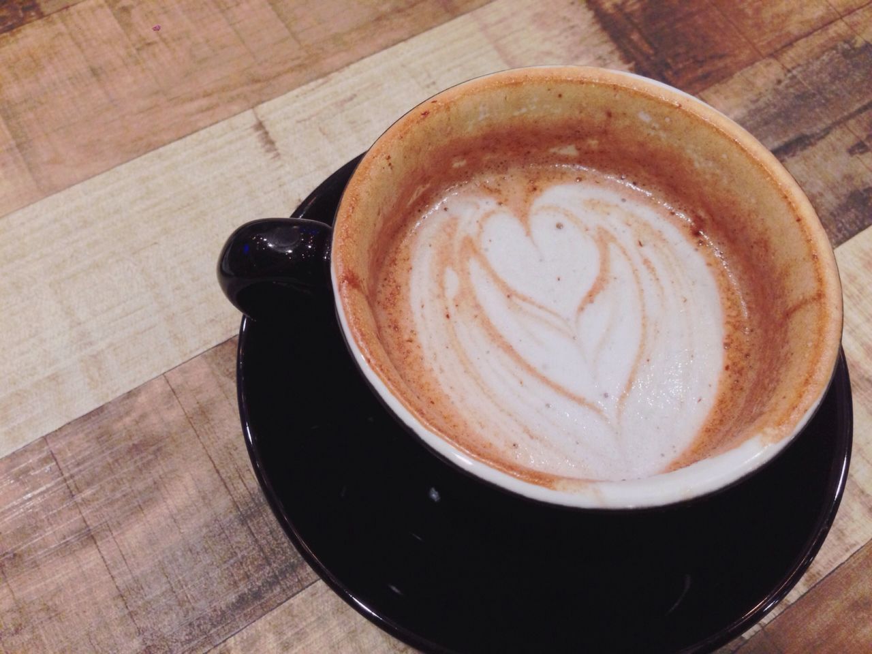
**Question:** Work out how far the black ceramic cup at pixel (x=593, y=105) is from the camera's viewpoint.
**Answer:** 23.2 cm

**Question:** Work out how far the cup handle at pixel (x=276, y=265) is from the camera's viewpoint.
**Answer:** 21.1 cm

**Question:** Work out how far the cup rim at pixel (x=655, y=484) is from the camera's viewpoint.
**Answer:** 19.0 cm

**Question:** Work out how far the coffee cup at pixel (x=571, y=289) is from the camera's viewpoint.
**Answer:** 23.4 cm

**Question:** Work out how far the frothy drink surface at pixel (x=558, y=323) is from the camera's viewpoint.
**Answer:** 23.0 cm

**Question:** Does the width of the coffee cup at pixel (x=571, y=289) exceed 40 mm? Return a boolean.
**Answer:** true

